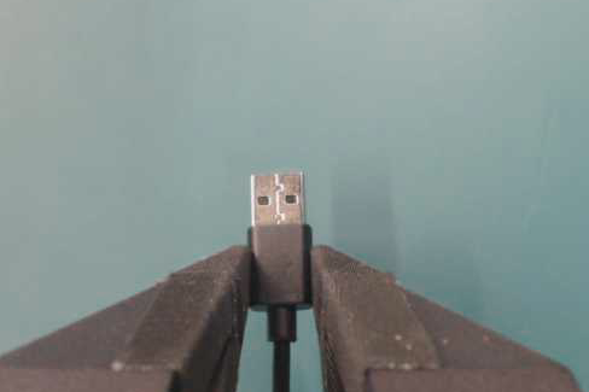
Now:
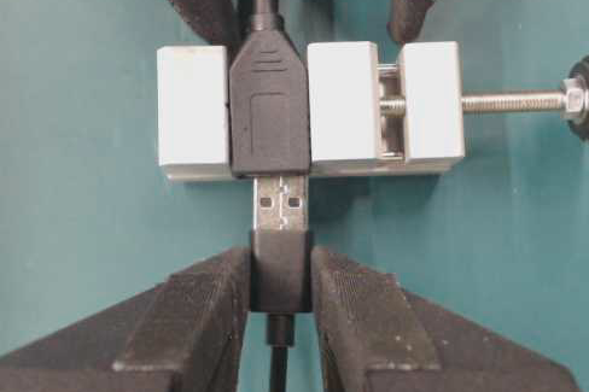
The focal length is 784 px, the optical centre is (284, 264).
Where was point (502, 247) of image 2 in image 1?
out of view
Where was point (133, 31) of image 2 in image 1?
out of view
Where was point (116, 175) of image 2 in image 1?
out of view
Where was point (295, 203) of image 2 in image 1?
moved
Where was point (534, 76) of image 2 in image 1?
out of view
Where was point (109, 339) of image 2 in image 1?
on the gripper
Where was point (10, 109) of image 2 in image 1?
out of view
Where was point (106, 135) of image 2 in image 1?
out of view
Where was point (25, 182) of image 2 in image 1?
out of view
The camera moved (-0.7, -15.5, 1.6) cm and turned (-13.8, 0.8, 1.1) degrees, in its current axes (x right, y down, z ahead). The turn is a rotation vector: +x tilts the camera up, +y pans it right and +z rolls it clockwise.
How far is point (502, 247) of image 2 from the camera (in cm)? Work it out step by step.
Match in image 1: out of view, so can't triangulate
Depth ~ 20.0 cm
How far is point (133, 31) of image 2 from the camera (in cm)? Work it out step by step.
Match in image 1: out of view, so can't triangulate
Depth ~ 20.1 cm
